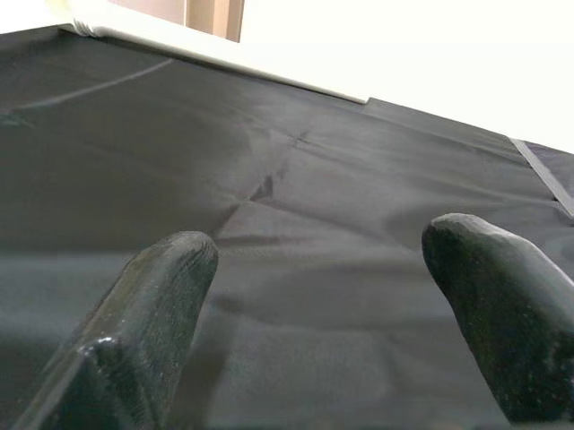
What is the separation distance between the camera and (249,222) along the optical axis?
224 mm

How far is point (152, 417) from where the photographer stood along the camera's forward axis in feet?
0.218

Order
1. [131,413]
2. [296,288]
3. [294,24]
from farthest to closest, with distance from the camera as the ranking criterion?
[294,24], [296,288], [131,413]

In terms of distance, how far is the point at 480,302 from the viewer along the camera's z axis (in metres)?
0.076

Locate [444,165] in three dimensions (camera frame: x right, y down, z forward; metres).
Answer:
(0.166, -0.047, 0.380)

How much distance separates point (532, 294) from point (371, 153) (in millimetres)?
314

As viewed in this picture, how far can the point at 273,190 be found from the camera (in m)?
0.262

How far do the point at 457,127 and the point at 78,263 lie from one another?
1.646ft

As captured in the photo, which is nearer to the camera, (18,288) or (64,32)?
(18,288)

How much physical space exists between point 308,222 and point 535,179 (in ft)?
1.032

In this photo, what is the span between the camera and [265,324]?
16.7 cm

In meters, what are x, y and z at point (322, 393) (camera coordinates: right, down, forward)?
(0.014, 0.074, 0.146)

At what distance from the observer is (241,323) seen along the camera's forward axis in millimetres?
165

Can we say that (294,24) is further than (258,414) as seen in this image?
Yes

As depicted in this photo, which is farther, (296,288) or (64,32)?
(64,32)

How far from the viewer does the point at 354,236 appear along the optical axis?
9.13 inches

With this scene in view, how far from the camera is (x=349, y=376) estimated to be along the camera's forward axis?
15.4 cm

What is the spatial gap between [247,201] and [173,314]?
17.3cm

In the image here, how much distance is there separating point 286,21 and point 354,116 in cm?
26.4

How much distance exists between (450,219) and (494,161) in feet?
1.297

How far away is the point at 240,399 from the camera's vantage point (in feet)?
0.452

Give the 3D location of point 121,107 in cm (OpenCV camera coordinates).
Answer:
(-15.1, -9.5, 33.0)

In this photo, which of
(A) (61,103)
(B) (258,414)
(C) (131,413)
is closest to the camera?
(C) (131,413)
